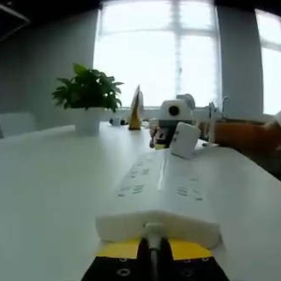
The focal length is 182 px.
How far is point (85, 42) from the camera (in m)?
2.13
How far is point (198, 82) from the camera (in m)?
2.25
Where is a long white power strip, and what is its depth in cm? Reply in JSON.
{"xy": [159, 181], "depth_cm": 15.8}
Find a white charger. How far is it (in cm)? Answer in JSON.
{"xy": [183, 140], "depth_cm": 34.6}
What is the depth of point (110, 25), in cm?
216.6
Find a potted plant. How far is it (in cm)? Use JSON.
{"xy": [87, 91], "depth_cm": 81.7}
